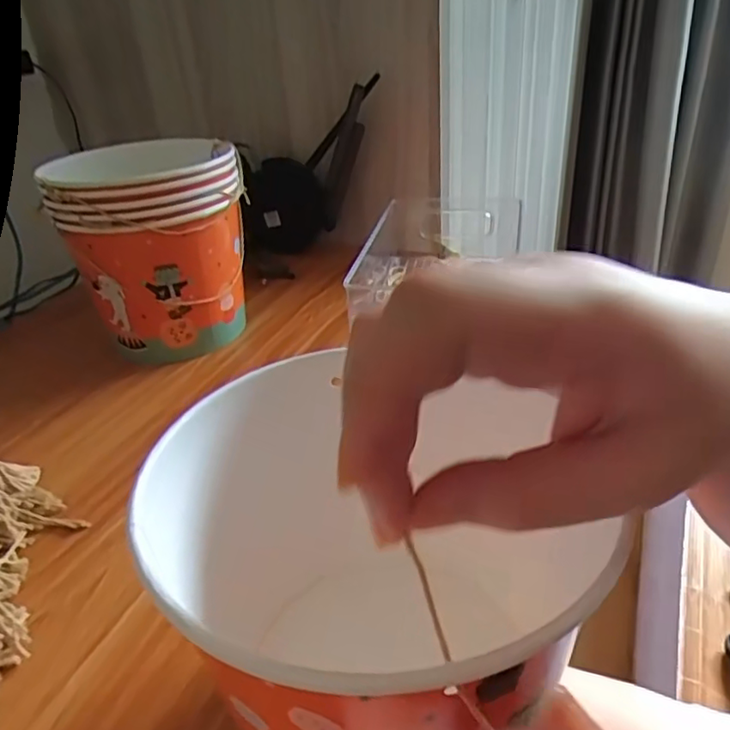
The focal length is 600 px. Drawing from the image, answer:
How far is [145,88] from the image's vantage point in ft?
2.561

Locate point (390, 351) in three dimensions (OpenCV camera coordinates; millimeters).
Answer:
(5, -3, 126)

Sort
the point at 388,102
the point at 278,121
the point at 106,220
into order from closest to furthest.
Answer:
1. the point at 106,220
2. the point at 388,102
3. the point at 278,121

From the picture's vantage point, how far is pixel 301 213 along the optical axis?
2.358 ft

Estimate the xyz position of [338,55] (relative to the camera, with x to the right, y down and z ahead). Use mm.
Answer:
(-28, -327, 633)

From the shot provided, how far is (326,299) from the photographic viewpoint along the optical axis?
639mm

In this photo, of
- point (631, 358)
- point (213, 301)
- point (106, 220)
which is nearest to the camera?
point (631, 358)

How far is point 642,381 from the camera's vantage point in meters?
0.141

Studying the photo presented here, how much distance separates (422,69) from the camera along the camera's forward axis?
612 mm

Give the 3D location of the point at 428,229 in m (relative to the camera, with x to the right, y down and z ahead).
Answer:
(0.074, -0.157, 0.697)

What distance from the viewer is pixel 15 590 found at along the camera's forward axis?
0.337 m

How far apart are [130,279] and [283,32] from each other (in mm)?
342

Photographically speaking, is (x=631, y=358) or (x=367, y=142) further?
(x=367, y=142)

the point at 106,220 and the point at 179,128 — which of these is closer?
the point at 106,220

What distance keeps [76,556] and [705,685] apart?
599 millimetres

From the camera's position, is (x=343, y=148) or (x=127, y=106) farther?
(x=127, y=106)

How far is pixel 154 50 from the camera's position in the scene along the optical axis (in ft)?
2.459

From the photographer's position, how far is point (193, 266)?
1.683 feet

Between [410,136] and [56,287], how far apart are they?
46.1 cm

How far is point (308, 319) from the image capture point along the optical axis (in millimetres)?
607

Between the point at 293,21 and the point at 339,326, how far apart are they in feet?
1.103

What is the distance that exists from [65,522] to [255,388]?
0.205 m

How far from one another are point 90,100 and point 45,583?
0.691 m
